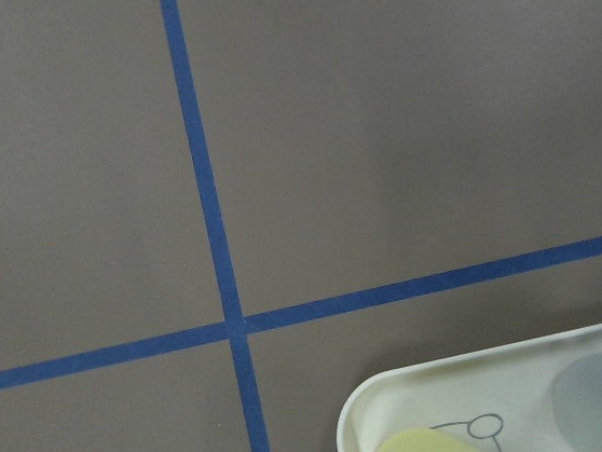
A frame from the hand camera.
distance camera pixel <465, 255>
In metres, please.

I'd estimate 0.281 metres.

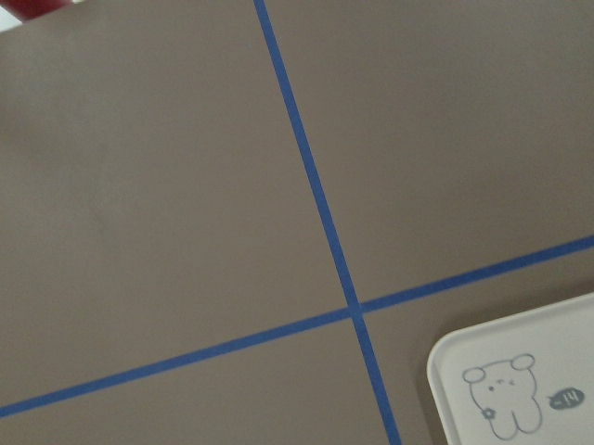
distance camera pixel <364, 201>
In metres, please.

I'd estimate 0.396 metres.

